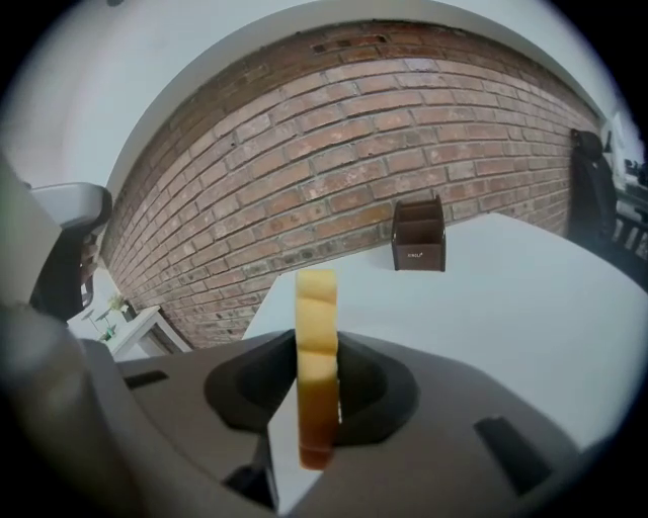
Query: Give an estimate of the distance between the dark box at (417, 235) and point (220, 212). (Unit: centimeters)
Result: 55.5 cm
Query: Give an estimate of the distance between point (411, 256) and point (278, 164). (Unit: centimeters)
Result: 39.7 cm
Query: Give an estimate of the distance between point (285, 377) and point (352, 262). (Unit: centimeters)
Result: 35.6 cm
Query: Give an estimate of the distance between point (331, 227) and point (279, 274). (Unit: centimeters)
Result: 24.1 cm
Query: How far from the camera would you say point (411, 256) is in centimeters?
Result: 27.7 cm
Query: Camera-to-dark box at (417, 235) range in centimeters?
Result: 26.7 cm
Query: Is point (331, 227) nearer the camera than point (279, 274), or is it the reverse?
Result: Point (331, 227)
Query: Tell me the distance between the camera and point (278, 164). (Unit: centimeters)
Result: 37.1 cm
